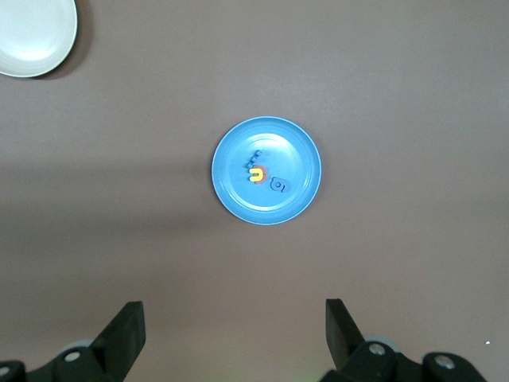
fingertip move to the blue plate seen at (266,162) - right by 3.3 cm; up by 6.7 cm; forward by 41.7 cm
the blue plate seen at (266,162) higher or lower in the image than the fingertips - higher
